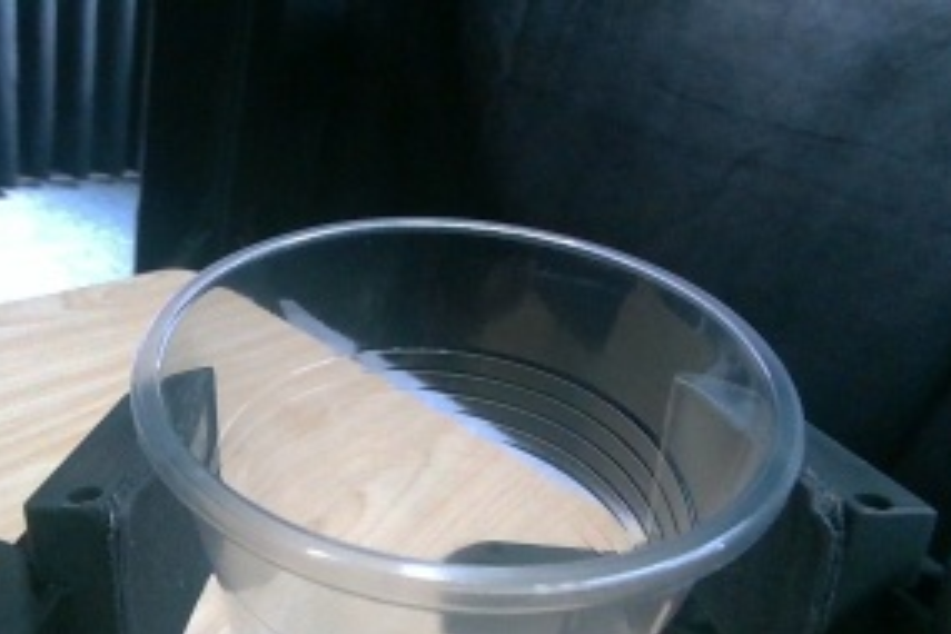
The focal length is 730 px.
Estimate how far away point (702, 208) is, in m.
1.042
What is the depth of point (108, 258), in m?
1.917
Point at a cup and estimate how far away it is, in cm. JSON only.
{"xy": [428, 322], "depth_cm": 13.7}
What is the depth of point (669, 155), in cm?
105.2
